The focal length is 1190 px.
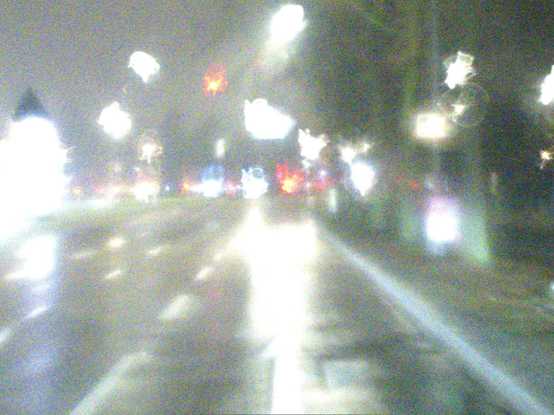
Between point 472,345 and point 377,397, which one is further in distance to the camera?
point 472,345

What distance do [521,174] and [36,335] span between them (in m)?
31.2

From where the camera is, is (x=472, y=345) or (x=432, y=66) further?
(x=432, y=66)

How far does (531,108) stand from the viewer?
40.7 m

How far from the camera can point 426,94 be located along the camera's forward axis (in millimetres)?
28320

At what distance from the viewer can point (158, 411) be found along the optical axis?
8.31 meters

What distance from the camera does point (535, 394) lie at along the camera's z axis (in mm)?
8242

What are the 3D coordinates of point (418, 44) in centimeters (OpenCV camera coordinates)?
(338, -390, 2841)

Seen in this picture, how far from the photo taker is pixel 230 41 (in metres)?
40.2

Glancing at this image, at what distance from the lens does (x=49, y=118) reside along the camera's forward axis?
4746 centimetres

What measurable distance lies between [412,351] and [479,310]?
231cm

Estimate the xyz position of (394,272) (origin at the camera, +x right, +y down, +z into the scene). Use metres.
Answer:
(1.95, 1.07, 19.67)

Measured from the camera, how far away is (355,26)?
102 feet

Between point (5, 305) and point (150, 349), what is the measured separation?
14.8 feet

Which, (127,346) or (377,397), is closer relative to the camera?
(377,397)

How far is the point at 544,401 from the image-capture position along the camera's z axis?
7.96 m

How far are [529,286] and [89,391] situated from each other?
9018 millimetres

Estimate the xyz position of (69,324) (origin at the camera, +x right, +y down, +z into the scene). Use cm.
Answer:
(-235, 132, 1345)

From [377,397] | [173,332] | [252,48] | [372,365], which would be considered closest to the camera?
[377,397]

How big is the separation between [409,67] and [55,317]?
662 inches

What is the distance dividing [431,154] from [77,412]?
15.9 metres

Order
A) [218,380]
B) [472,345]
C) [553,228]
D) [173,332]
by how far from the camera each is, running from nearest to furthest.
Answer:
[218,380]
[472,345]
[173,332]
[553,228]

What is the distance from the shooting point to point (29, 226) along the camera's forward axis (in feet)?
133
